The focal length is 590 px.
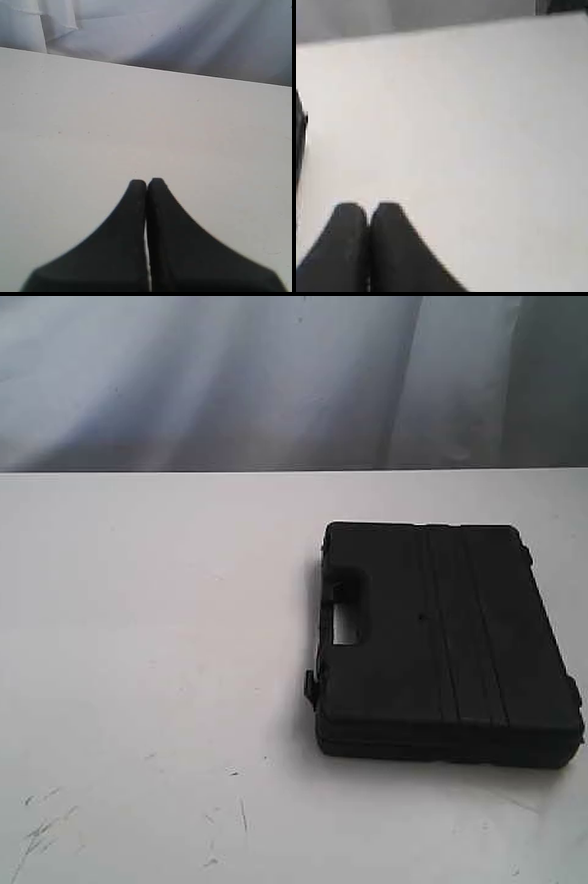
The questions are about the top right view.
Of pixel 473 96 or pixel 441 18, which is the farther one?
pixel 441 18

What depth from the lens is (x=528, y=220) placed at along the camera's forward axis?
42.3 cm

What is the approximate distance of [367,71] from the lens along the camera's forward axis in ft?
2.022

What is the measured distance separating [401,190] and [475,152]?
7.6 centimetres

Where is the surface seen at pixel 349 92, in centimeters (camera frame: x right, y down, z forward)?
(-9.2, -5.3, 57.9)

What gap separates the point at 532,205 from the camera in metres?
0.436

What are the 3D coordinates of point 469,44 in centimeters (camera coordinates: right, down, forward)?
(3.1, -11.2, 65.9)

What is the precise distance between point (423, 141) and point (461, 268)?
0.480 ft

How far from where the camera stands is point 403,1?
0.847m

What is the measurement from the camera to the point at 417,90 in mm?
579

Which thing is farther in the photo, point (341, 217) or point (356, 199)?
point (356, 199)

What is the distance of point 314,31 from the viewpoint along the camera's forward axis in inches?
32.54

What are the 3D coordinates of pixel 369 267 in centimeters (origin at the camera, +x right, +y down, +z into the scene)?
(-1.3, 2.1, 10.3)

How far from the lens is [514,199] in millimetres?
443

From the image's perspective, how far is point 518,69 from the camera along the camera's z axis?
60.8cm

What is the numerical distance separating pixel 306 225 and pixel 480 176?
139 millimetres

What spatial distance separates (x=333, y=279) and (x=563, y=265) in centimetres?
32.3

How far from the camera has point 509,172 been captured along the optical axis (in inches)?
18.42

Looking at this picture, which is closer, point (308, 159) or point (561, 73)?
point (308, 159)

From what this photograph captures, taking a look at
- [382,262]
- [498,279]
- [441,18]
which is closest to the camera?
[382,262]

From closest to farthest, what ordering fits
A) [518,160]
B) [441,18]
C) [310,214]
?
[310,214] < [518,160] < [441,18]

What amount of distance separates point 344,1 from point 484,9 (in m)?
0.225

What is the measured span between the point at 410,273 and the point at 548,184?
376 mm
